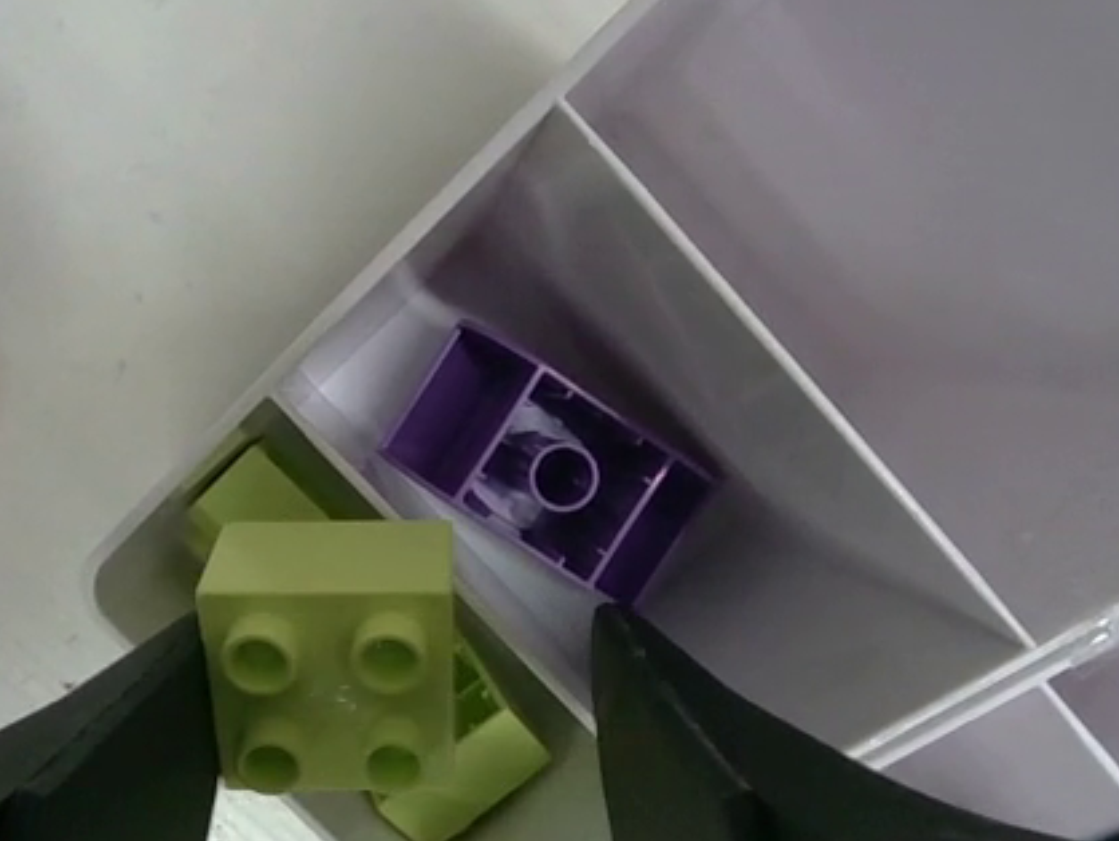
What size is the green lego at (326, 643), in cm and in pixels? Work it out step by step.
True size ≈ 3.4 cm
Edge pixels: (326, 523), (326, 788)
Size in pixels = 788 − 523 = 265 px
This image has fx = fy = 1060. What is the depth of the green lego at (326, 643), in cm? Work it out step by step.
Depth = focal length × true size / size in pixels = 1060 × 3.4 / 265 = 13.6 cm
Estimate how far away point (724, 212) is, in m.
0.220
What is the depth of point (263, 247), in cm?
23.3
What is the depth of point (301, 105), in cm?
23.0
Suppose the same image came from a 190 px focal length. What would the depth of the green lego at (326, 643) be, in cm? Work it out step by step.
Depth = focal length × true size / size in pixels = 190 × 3.4 / 265 = 2.4 cm
